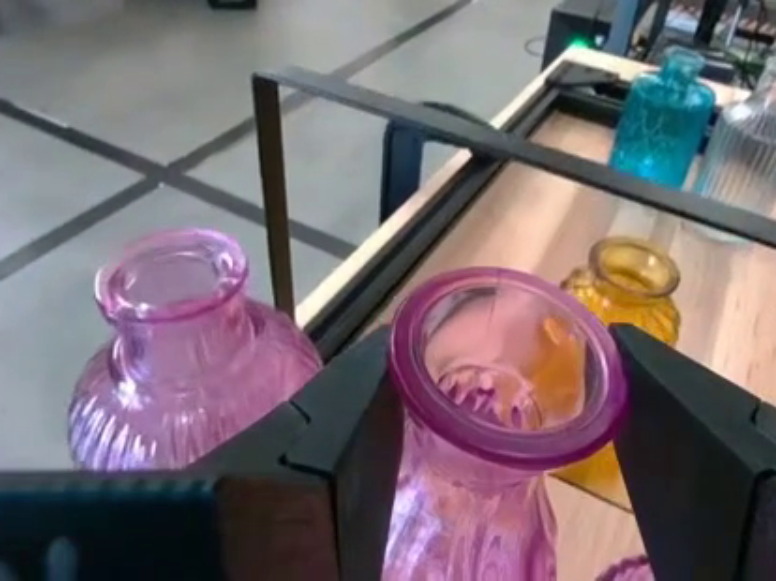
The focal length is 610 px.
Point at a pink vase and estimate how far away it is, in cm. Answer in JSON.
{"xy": [205, 358], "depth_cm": 13.7}
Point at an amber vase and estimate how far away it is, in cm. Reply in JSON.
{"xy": [626, 282], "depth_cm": 24.4}
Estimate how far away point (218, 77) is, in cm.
253.0
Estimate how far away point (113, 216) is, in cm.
178.3
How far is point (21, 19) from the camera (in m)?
2.821
